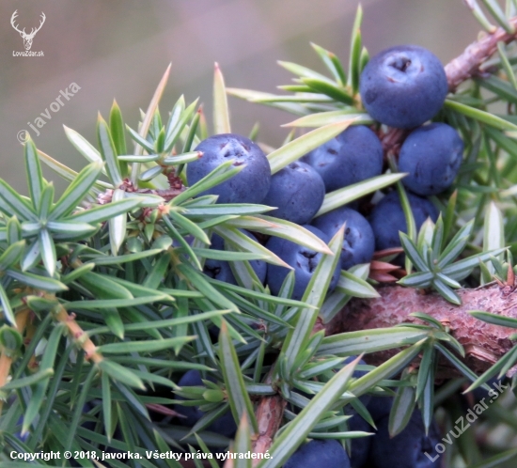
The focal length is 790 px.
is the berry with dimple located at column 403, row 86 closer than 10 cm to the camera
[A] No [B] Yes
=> [B] Yes
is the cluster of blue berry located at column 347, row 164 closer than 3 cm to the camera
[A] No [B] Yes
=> [A] No
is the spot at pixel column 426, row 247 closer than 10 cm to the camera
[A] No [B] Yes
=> [B] Yes
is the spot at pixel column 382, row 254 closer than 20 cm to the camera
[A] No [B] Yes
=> [B] Yes
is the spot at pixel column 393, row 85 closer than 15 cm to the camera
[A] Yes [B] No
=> [A] Yes
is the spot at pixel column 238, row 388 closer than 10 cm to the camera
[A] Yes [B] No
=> [A] Yes
